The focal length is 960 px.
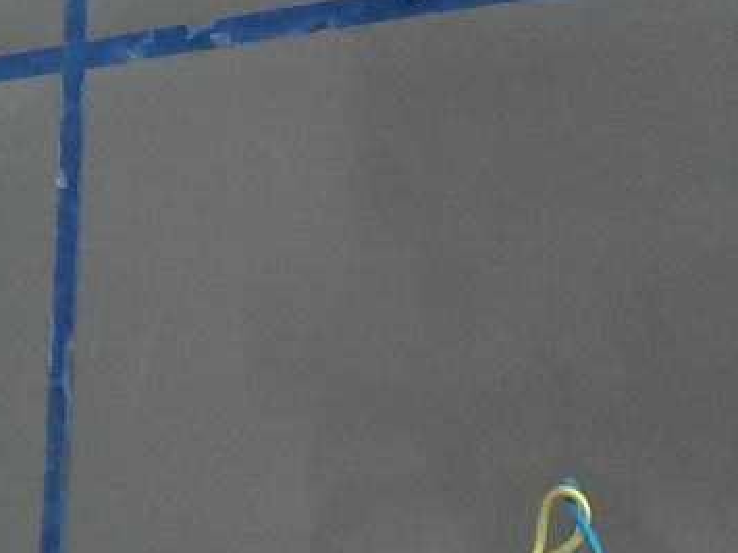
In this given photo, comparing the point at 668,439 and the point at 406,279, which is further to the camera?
the point at 406,279

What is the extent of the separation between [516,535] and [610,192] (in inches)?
4.03

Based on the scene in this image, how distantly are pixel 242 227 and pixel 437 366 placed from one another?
0.270 ft

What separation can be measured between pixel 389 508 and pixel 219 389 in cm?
7.0

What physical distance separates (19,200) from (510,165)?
184mm

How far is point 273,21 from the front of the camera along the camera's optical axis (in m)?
0.324

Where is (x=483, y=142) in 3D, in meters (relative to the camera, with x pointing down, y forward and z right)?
(-0.041, 0.292, 0.035)

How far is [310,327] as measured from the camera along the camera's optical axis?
306 millimetres

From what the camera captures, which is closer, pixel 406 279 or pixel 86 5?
pixel 406 279

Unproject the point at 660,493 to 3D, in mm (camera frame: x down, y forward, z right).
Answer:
(60, 262, 80)

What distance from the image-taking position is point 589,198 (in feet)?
0.913

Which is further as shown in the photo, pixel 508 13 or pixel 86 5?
pixel 86 5

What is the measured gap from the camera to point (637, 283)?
271 mm

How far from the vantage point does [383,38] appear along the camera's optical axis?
0.308m

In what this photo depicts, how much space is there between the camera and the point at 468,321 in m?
0.288

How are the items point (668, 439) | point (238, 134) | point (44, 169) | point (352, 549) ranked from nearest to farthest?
1. point (668, 439)
2. point (352, 549)
3. point (238, 134)
4. point (44, 169)

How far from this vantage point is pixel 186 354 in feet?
1.058

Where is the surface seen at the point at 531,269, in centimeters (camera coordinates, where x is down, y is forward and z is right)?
(-0.2, 28.2, 4.8)

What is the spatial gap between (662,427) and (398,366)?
0.261 feet

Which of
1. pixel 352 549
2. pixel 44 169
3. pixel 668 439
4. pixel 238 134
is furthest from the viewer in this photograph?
pixel 44 169

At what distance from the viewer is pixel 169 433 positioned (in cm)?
32.2

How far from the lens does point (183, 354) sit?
32.3cm

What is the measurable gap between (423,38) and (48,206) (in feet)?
0.494
